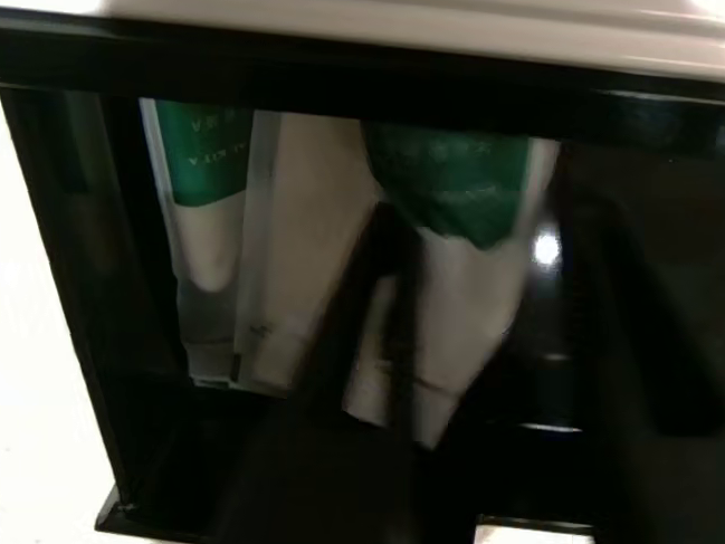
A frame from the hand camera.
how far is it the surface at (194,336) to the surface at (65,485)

About 13.2cm

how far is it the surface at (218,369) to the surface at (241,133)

About 6.2cm

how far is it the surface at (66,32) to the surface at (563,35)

About 5.6cm

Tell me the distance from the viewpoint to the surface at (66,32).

About 8.5cm

